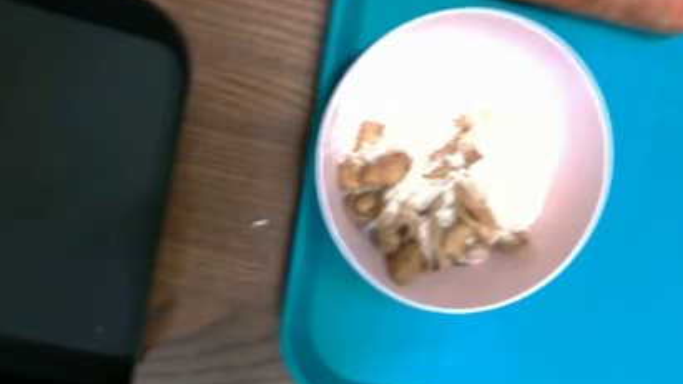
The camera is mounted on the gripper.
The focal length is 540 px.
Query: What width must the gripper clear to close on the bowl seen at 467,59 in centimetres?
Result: Around 12.0 centimeters
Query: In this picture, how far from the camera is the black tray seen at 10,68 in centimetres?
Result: Around 22.7 centimeters
